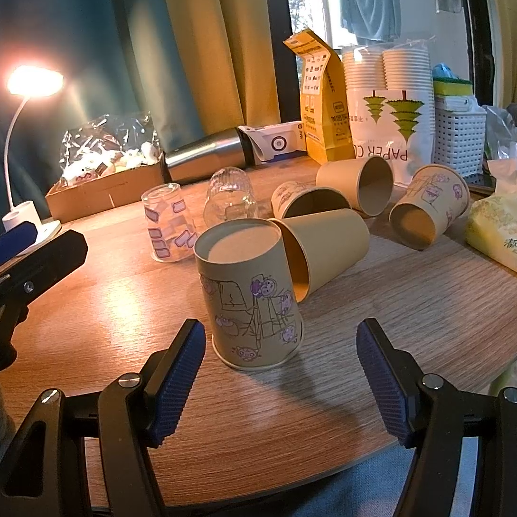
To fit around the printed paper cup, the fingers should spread 5.5 centimeters.
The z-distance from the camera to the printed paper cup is 16.2 centimeters.
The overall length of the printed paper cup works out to 10.4 centimeters.
